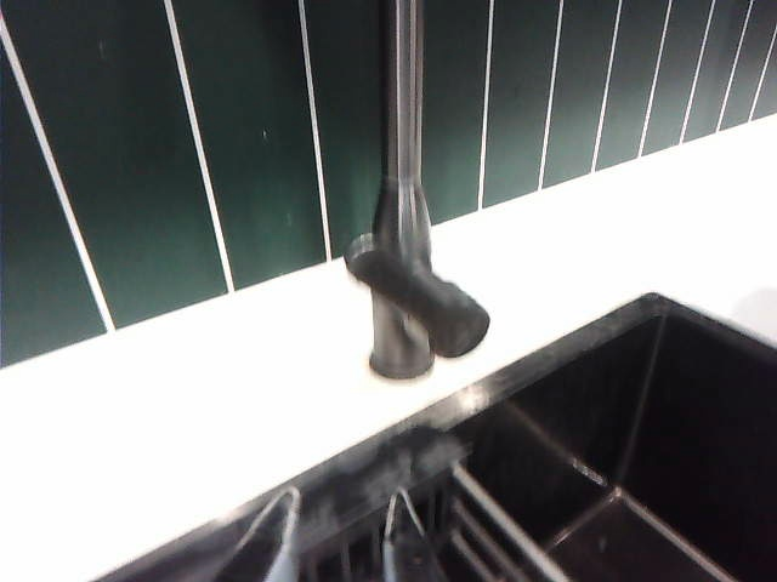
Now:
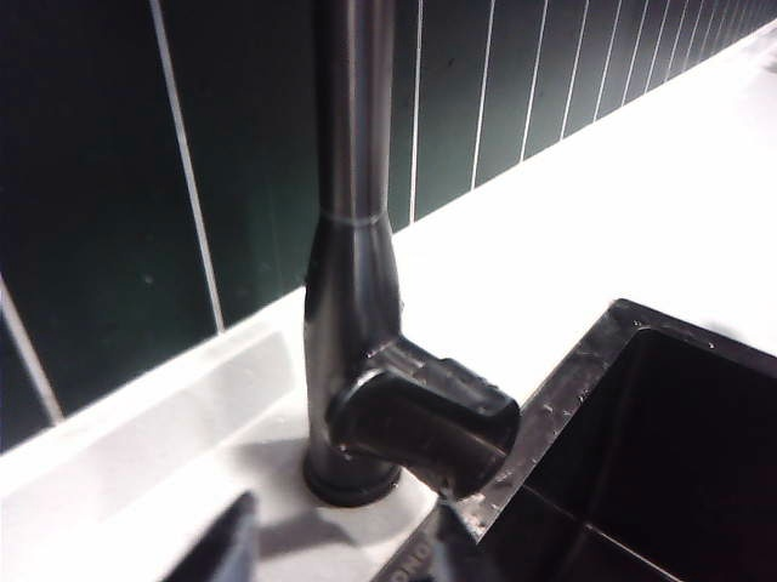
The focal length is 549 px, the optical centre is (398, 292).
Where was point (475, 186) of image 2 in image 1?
[542, 187]
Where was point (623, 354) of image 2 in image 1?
[636, 327]
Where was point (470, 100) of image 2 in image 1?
[537, 119]
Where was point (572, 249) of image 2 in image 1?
[629, 249]
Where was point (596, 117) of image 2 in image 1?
[683, 140]
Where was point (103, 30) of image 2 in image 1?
[276, 69]
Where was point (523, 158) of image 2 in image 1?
[595, 169]
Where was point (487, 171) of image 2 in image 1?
[555, 177]
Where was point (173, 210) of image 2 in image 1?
[304, 176]
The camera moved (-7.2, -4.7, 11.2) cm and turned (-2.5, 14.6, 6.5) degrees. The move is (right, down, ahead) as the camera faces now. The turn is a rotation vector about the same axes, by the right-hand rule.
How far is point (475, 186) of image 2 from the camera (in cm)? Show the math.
Match in image 1: (542, 187)
Lens distortion: small
Corrected for the turn = (542, 187) rotated by (2.5, -14.6, -6.5) degrees = (386, 158)
Parallax in x = 386 - 475 = -89 px
Pixels from centre = 386 - 398 = -12 px
Depth = (focal length * move right - pixels from centre * move ahead) / parallax = (549 * (-7.2) - (-12) * 11.2) / (-89) = (-3952.8 - (-134.4)) / (-89) = -3818.4 / (-89) = 42.9 cm
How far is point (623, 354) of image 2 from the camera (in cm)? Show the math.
Match in image 1: (636, 327)
Lens distortion: small
Corrected for the turn = (636, 327) rotated by (2.5, -14.6, -6.5) degrees = (484, 284)
Parallax in x = 484 - 623 = -139 px
Pixels from centre = 484 - 398 = 86 px
Depth = (focal length * move right - pixels from centre * move ahead) / parallax = (549 * (-7.2) - 86 * 11.2) / (-139) = (-3952.8 - 963.2) / (-139) = -4916 / (-139) = 35.4 cm
